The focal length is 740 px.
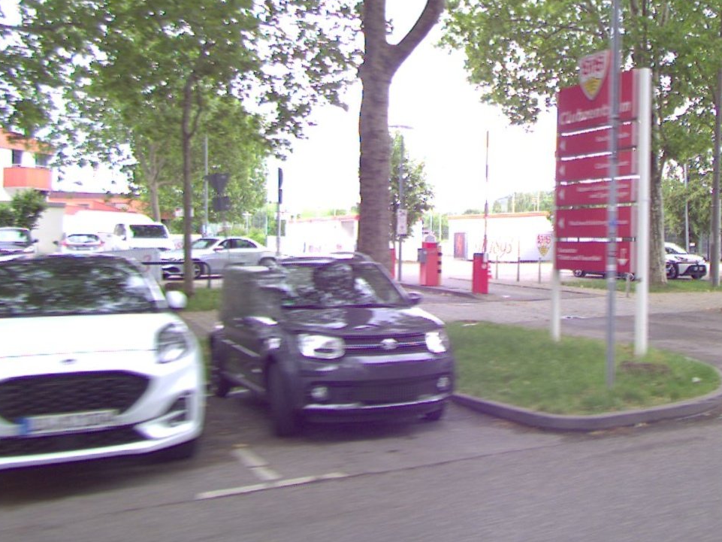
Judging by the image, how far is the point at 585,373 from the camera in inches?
298

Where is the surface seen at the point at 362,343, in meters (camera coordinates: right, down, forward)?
(0.03, 0.59, 6.34)

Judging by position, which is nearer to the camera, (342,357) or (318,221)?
(342,357)

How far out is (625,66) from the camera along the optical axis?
934 centimetres

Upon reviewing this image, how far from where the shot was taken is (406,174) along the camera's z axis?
138 ft

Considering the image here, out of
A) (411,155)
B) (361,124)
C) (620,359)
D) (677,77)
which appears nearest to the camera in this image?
(620,359)

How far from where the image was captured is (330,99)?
1978cm

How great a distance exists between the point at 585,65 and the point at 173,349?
710 cm

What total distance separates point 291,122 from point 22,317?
15.4 metres

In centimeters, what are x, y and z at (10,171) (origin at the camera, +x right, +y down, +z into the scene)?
(-2211, -616, 4955)

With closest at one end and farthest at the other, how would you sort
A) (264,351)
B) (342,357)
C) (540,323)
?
(342,357)
(264,351)
(540,323)

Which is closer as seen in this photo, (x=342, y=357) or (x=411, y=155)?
(x=342, y=357)

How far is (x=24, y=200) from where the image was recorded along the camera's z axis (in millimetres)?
37030

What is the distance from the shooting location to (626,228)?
934 centimetres

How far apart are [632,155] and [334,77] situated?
36.8 feet

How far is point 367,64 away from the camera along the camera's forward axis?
1092cm

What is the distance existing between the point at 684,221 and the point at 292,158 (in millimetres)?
31798

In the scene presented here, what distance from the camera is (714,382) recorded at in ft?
24.5

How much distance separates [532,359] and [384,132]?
13.6 feet

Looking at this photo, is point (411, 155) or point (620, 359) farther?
point (411, 155)

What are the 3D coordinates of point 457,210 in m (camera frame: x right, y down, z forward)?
(8.52, -5.08, 64.00)

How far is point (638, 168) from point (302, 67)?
13038 millimetres

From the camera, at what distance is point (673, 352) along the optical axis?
28.9ft
